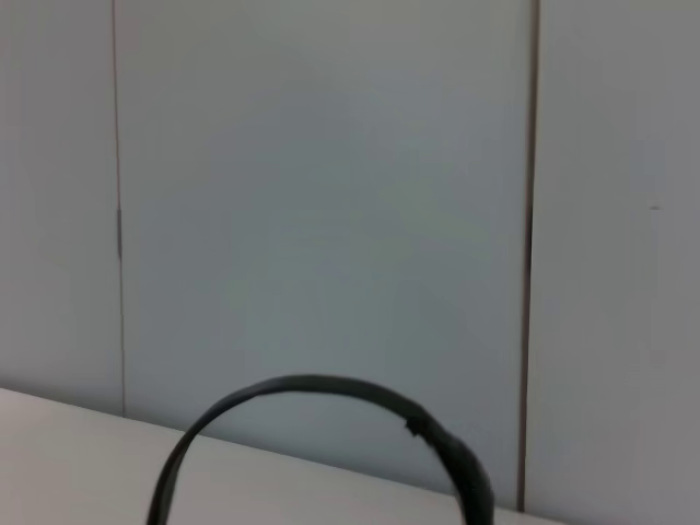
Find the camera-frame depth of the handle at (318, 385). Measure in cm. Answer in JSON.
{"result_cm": 54.8}
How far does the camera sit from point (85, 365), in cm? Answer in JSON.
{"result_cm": 67.7}
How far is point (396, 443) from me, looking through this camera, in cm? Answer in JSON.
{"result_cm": 51.9}
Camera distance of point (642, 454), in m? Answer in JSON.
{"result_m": 0.434}
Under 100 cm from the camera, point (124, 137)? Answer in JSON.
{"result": true}
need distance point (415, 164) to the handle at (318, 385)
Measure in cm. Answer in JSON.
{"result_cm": 19.9}
